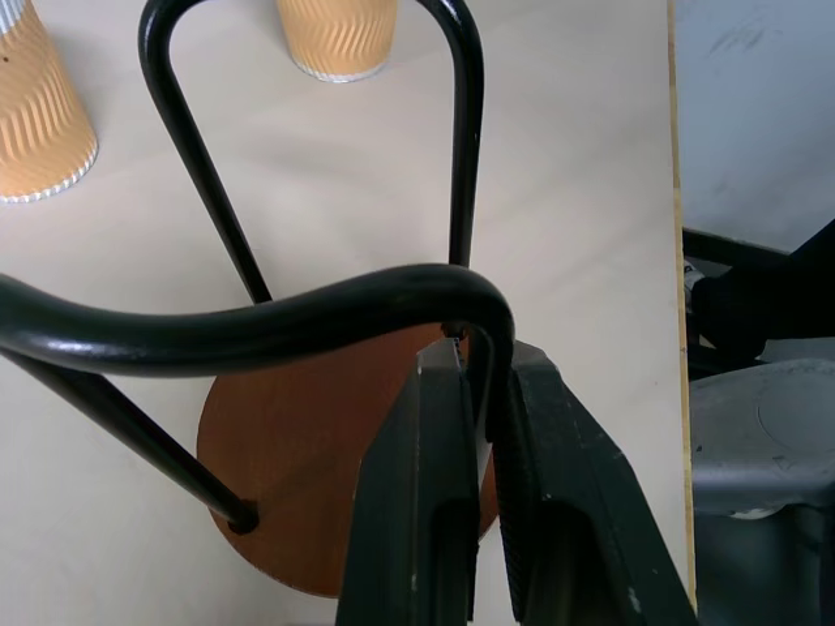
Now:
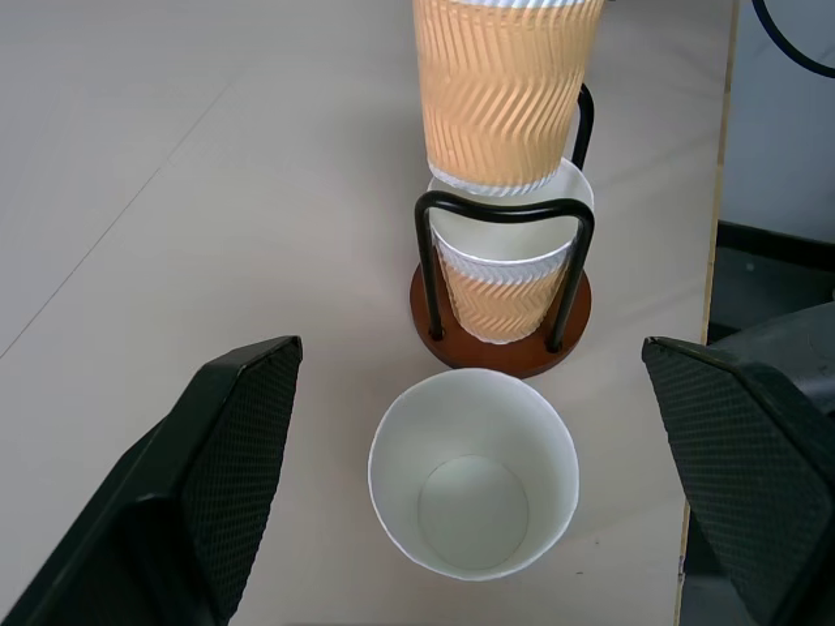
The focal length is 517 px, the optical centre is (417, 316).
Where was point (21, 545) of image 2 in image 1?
out of view
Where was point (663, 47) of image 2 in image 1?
[590, 23]
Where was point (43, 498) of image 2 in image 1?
out of view
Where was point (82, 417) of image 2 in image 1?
out of view
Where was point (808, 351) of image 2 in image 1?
[759, 427]
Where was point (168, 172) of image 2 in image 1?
out of view
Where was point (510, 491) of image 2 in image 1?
out of view
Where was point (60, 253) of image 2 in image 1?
out of view
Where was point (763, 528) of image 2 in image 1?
on the gripper
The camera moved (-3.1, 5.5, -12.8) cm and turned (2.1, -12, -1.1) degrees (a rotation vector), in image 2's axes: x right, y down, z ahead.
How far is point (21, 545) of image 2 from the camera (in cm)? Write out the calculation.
In image 1: out of view, so can't triangulate
Depth ≈ 26.1 cm
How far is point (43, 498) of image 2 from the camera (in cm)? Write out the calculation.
In image 1: out of view, so can't triangulate
Depth ≈ 27.3 cm
